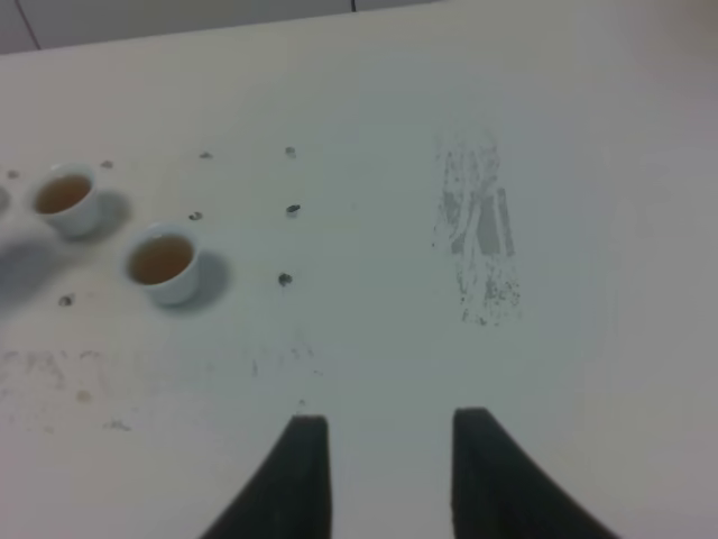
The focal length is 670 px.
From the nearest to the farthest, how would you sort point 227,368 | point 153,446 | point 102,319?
point 153,446 < point 227,368 < point 102,319

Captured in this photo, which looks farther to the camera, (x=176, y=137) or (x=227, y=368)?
(x=176, y=137)

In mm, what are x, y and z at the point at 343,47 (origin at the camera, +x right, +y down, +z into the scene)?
(-13, -217, 653)

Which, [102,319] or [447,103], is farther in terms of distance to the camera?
[447,103]

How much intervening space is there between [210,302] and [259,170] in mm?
135

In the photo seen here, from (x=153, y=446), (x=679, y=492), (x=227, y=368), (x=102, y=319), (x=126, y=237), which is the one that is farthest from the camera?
(x=126, y=237)

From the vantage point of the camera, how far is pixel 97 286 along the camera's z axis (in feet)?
1.625

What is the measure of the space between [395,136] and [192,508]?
32.7 cm

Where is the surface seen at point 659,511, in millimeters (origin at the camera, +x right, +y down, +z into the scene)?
(154, 121, 348)

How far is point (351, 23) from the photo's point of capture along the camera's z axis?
68.0cm

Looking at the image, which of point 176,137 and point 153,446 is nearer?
point 153,446

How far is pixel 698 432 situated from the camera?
14.63 inches

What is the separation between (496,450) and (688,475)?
0.311 metres

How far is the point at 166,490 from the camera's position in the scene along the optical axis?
38.9 cm

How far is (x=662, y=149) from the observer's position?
51.1 cm

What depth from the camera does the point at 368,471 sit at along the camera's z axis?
381mm

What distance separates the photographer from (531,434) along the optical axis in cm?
38.3

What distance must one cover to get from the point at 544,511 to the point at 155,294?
39.7cm

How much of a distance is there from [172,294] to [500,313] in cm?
21.7

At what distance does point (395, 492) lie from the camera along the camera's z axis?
0.371m

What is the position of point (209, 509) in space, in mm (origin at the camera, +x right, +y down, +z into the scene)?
(-82, 131, 379)

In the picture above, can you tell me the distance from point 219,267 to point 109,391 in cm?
11.3

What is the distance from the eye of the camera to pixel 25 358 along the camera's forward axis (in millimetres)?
461
